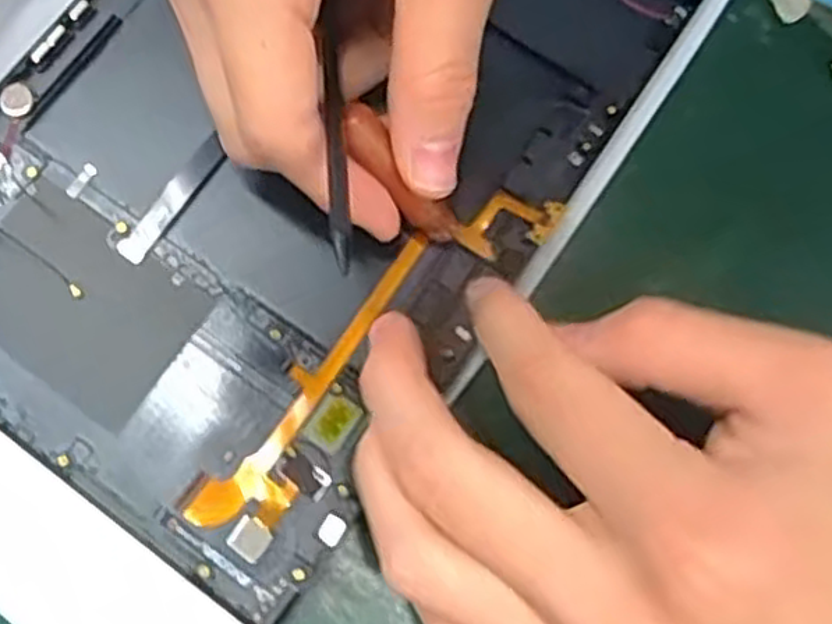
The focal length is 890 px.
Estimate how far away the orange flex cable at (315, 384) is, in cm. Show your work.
Endpoints: (517, 198), (200, 528)
Actual span ≈ 12.6 cm
Span in the image = √((517 - 200)² + (528 - 198)²) = 458 px
Distance from the camera = focal length · actual span / span in the image = 890 · 12.6 / 458 = 24.5 cm
